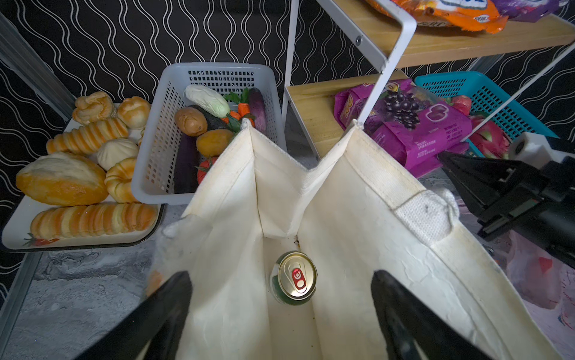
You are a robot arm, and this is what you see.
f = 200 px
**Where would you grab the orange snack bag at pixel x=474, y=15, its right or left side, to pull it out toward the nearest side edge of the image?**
right

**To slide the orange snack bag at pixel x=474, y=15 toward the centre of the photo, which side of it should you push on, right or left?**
right

